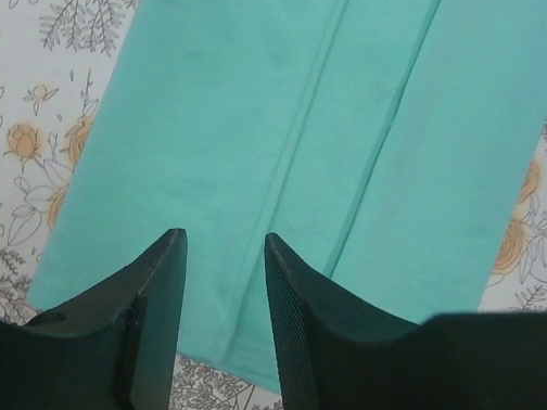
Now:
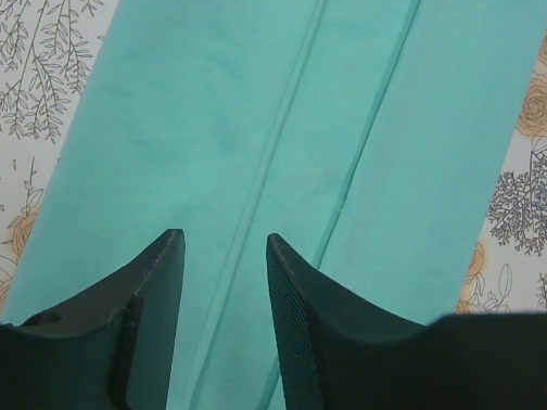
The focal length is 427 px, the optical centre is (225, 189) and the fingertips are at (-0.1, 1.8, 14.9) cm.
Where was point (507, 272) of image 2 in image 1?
out of view
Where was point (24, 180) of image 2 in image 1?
[80, 91]
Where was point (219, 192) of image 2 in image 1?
[269, 103]
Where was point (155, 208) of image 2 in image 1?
[205, 118]
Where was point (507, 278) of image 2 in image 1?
out of view
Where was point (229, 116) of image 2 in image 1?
[280, 28]
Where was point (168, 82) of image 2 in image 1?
out of view
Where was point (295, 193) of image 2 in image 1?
[344, 108]
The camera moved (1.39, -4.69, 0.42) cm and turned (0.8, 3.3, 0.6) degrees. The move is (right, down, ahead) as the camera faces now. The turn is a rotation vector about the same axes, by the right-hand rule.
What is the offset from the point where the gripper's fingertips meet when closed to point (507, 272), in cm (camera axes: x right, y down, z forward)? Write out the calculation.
In image 1: out of view, so can't triangulate
Depth ≈ 25.6 cm
Right of the camera ≈ 17.1 cm
Down from the camera ≈ 5.1 cm
From the fingertips = (right, down, depth) - fingertips = (17.1, 5.1, 25.6) - (-0.1, 1.8, 14.9) = (17.2, 3.3, 10.7) cm
Between the fingers? no
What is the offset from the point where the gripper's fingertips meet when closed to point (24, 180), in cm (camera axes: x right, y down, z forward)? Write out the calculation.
In image 1: (80, 91)
Lens distortion: small
Corrected for the turn = (80, 91) rotated by (-0.8, -3.3, -0.6) degrees = (51, 97)
Shift in y = 97 - 180 = -83 px
Pixels from centre = 97 - 189 = -92 px
Depth = (focal length · move down - pixels from centre · move ahead) / shift = (427 · (-4.69) - (-92) · 0.42) / (-83) = (-2002.63 - (-38.64)) / (-83) = -1963.99 / (-83) = 23.7 cm
Right of the camera = (x - centre x) · depth / focal length = (24 - 225) · 23.7 / 427 = -11.2 cm
Down from the camera = (y - centre y) · depth / focal length = (180 - 189) · 23.7 / 427 = -0.5 cm
From the fingertips = (right, down, depth) - fingertips = (-11.2, -0.5, 23.7) - (-0.1, 1.8, 14.9) = (-11.1, -2.3, 8.8) cm
Between the fingers? no
